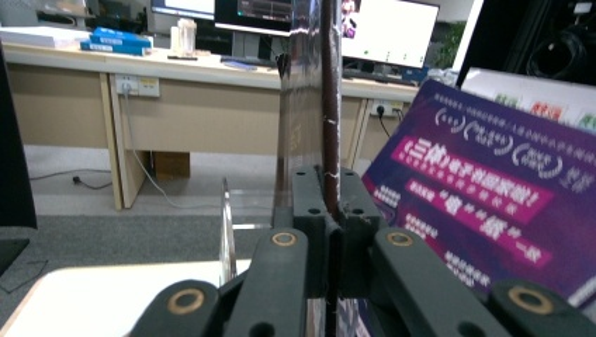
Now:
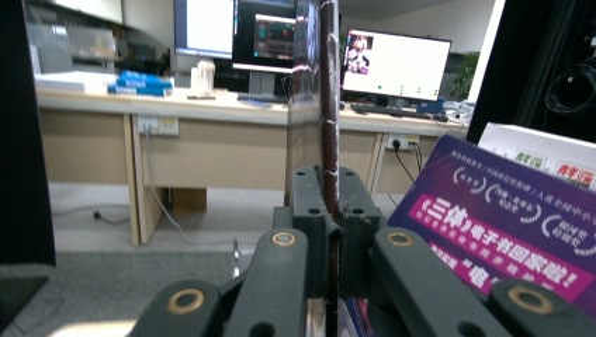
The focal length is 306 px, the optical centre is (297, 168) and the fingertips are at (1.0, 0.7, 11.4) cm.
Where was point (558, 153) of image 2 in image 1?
[532, 92]
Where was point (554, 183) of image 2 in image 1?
[526, 116]
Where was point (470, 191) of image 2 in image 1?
[450, 130]
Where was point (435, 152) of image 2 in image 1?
[419, 96]
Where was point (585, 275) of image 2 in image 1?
[546, 193]
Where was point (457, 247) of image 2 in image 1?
[435, 182]
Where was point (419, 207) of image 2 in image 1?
[402, 148]
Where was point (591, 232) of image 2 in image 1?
[554, 156]
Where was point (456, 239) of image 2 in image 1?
[434, 174]
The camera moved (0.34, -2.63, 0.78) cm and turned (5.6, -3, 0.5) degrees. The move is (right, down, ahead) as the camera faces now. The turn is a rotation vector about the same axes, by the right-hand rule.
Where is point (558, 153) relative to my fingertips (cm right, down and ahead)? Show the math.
Same point in image 1: (532, 92)
Lens distortion: small
Corrected for the turn = (532, 92) rotated by (-5.6, 3, -0.5) degrees = (553, 118)
Parallax in y = 118 - 153 = -35 px
Pixels from centre = 118 - 168 = -50 px
Depth = (focal length · move down - pixels from centre · move ahead) / parallax = (306 · (-2.63) - (-50) · 0.78) / (-35) = (-804.78 - (-39)) / (-35) = -765.78 / (-35) = 21.9 cm
Right of the camera ≈ 18.9 cm
Down from the camera ≈ -1.1 cm
Offset = (right, down, depth) - fingertips = (18.9, -1.1, 21.9) - (1.0, 0.7, 11.4) = (17.9, -1.8, 10.5) cm
Would closing now pinch that exact spot? no
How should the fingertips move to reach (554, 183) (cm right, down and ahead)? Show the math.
Same point in image 1: (526, 116)
Lens distortion: small
Corrected for the turn = (526, 116) rotated by (-5.6, 3, -0.5) degrees = (549, 143)
Parallax in y = 143 - 183 = -40 px
Pixels from centre = 143 - 168 = -25 px
Depth = (focal length · move down - pixels from centre · move ahead) / parallax = (306 · (-2.63) - (-25) · 0.78) / (-40) = (-804.78 - (-19.5)) / (-40) = -785.28 / (-40) = 19.6 cm
Right of the camera ≈ 16.7 cm
Down from the camera ≈ 0.9 cm
Offset = (right, down, depth) - fingertips = (16.7, 0.9, 19.6) - (1.0, 0.7, 11.4) = (15.7, 0.2, 8.2) cm
Would closing now pinch that exact spot? no
